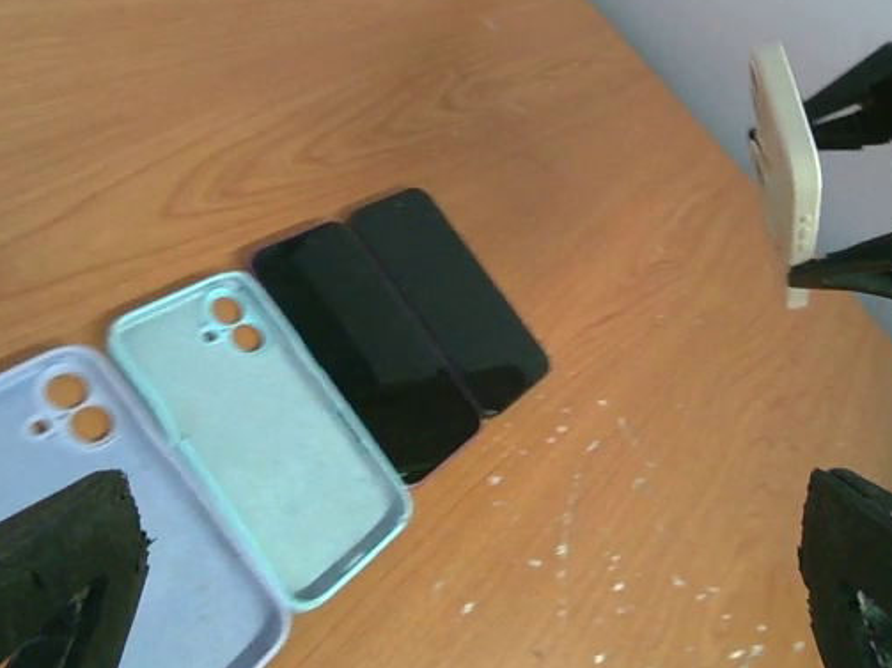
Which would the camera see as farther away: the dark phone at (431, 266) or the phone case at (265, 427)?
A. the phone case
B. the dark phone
B
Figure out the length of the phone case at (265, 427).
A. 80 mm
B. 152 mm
B
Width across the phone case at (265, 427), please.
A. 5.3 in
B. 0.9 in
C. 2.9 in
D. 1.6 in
C
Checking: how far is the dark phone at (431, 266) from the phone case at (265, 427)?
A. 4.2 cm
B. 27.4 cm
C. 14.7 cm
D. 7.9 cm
C
